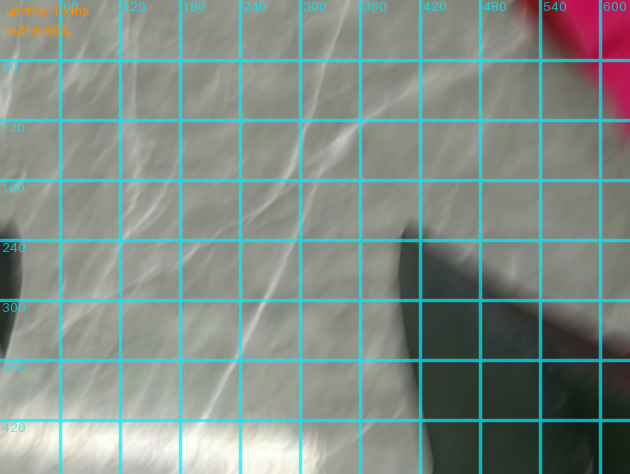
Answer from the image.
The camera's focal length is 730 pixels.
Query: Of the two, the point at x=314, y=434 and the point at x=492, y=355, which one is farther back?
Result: The point at x=314, y=434.
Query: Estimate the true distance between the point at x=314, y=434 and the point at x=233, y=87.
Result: 9.3 in.
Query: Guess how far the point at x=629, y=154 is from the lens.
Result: 16.5 in.
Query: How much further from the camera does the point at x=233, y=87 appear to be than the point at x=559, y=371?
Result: 16.1 in.
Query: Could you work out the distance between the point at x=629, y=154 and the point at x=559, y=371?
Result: 14.6 in.
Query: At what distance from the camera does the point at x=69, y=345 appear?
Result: 17.2 in.
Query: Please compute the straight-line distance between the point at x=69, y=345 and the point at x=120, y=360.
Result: 1.5 in.
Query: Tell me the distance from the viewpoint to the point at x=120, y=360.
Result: 16.9 in.
